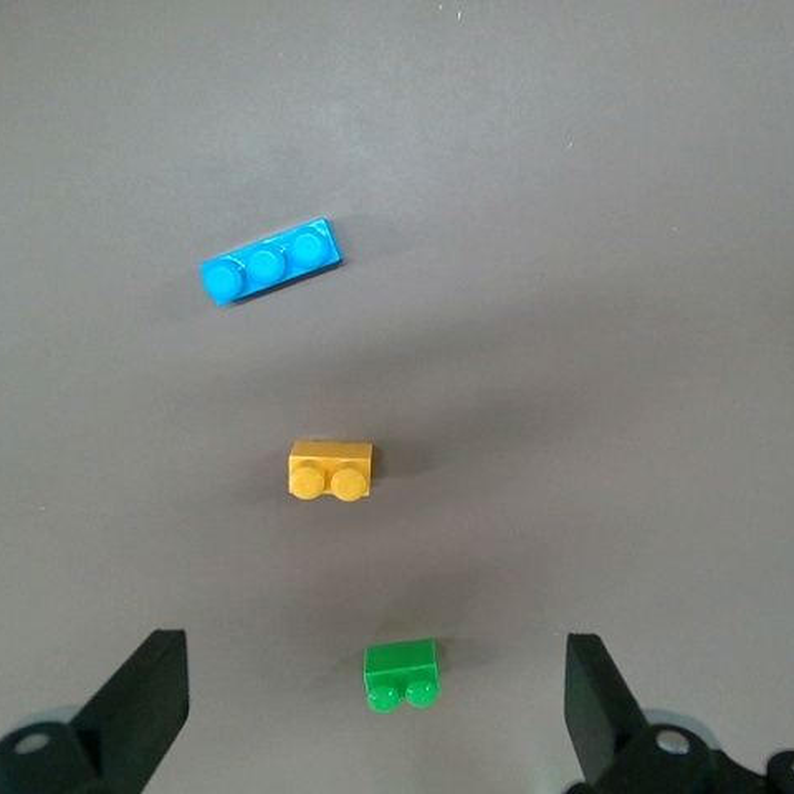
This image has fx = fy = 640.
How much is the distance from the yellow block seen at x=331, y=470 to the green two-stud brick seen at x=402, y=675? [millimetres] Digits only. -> 194
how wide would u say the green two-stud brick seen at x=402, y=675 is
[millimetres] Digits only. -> 64
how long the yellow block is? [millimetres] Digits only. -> 63
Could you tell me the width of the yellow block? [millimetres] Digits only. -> 43
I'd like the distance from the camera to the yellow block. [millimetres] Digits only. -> 486
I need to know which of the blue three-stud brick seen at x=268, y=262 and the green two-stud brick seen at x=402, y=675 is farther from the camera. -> green two-stud brick
